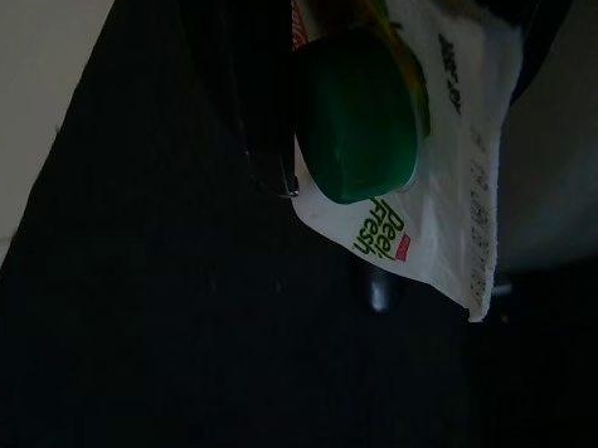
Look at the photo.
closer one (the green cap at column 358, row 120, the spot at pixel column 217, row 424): the green cap at column 358, row 120
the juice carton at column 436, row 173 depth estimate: 82mm
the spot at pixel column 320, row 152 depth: 82mm
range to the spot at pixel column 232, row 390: 607mm
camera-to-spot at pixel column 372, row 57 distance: 77mm
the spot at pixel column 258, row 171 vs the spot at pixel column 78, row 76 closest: the spot at pixel column 258, row 171
